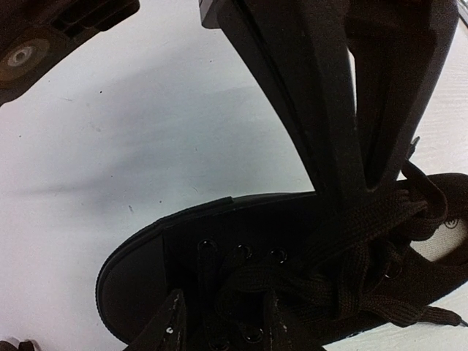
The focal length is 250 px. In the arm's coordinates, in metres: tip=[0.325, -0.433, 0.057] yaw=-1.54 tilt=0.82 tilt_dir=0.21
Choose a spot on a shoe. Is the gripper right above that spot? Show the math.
Shoe: at (260, 272)
Spot straight below the gripper: (230, 295)
Offset right in the picture ≈ 0.013 m
Offset up in the picture ≈ 0.010 m
Picture right, in the arm's axes = (cos(yaw), sin(yaw)) = (cos(-1.54), sin(-1.54)) = (0.031, -1.000)
Picture up, in the arm's axes = (-sin(yaw), cos(yaw)) = (1.000, 0.031)
Move = offset right × picture right + offset up × picture up = 0.013 × (0.031, -1.000) + 0.010 × (1.000, 0.031) = (0.010, -0.013) m
Target = tip + move = (0.325, -0.433) + (0.010, -0.013) = (0.335, -0.446) m
Distance to move = √(0.010² + (-0.013)²) = 0.016 m
Lined up (within 0.02 m)? 0.016 < 0.02, so yes
